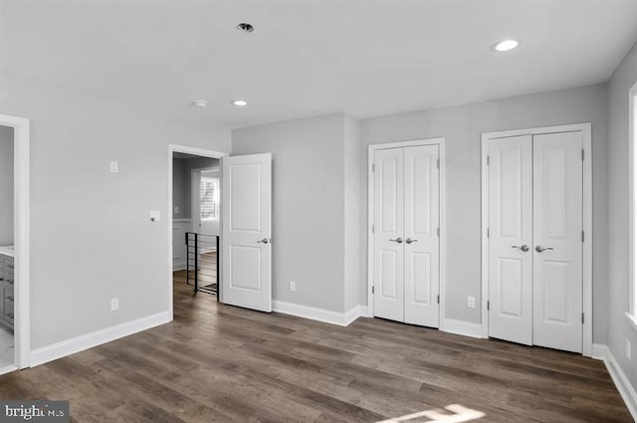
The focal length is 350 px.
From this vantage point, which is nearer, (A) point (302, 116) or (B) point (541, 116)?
(B) point (541, 116)

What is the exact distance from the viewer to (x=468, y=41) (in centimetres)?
227

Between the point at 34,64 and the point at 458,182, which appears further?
the point at 458,182

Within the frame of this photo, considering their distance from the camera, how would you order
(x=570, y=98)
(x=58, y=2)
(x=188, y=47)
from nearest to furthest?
(x=58, y=2), (x=188, y=47), (x=570, y=98)

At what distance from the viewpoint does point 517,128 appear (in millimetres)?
3379

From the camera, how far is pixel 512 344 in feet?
11.1

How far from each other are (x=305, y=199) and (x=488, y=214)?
6.64 feet

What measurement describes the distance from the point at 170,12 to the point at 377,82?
5.64 feet

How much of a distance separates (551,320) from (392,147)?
7.69 ft

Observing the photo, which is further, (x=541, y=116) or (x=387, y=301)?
(x=387, y=301)

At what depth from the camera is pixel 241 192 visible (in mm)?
4594

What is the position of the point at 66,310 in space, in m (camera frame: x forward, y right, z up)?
(3.17, -2.31, -0.90)

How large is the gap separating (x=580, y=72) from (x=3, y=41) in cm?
418

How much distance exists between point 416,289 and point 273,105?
8.46 feet

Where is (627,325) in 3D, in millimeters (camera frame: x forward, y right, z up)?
(2439, 2175, -806)

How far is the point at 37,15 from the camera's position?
77.0 inches

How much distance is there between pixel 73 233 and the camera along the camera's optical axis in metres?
3.21

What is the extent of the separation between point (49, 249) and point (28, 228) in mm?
246

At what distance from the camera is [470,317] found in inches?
143

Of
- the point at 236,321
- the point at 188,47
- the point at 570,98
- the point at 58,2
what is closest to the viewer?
the point at 58,2

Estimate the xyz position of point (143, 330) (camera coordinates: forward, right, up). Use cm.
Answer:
(377, -190, -130)

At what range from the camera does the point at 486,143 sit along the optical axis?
3.53 meters

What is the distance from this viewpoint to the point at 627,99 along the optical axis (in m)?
2.45
